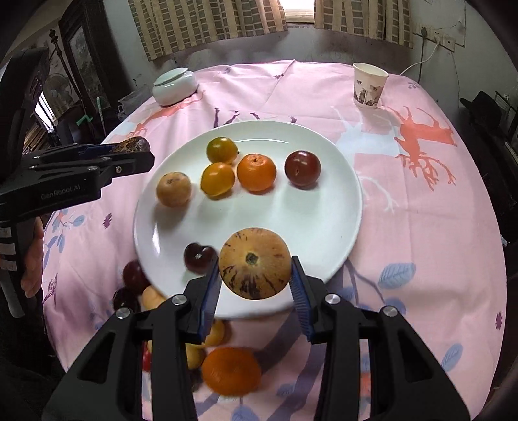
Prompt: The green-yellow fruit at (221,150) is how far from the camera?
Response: approximately 242 mm

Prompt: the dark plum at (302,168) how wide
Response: approximately 40 mm

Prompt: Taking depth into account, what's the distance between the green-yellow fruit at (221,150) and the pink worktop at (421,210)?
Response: approximately 260 mm

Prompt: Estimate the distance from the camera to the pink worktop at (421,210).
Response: approximately 176 mm

